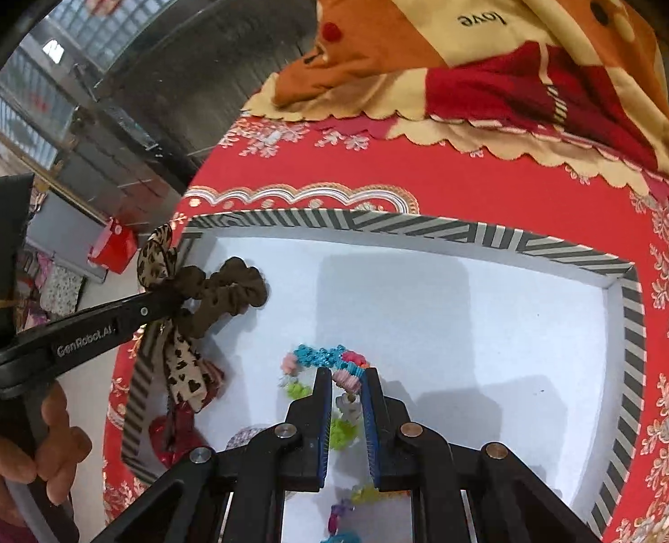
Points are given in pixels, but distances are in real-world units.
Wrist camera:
* **point-to-point distance the spot at pixel [359, 237]–the spot at pixel [360, 283]:** 3 centimeters.
* **distance from the spot at pixel [421, 233] to the spot at pixel [414, 83]:** 18 centimeters.
* **viewer distance to the spot at pixel [414, 83]:** 22 centimeters.
